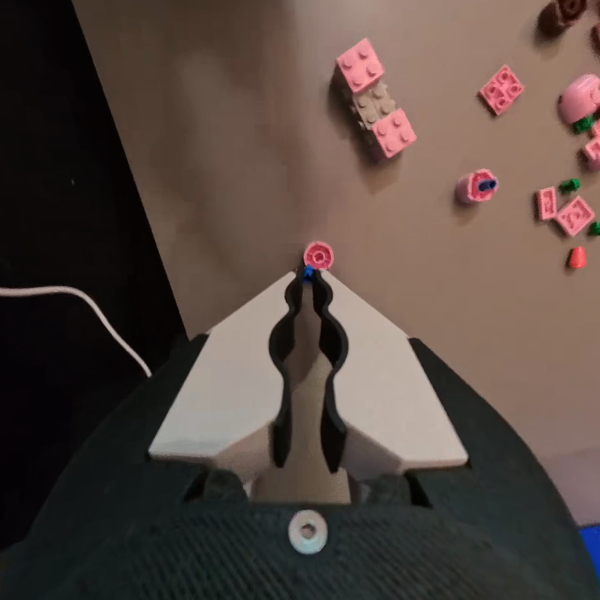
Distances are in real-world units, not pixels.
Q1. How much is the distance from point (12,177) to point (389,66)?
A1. about 18.1 centimeters

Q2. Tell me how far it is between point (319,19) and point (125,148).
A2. about 11.4 centimeters

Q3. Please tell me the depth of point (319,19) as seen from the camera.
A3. about 16.1 centimeters

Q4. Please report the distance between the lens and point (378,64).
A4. about 14.8 centimeters

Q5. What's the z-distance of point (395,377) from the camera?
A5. about 8.1 centimeters

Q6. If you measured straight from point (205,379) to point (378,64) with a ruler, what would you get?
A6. about 15.3 centimeters

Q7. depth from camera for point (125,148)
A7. about 17.1 centimeters

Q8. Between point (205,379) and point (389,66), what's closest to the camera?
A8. point (205,379)

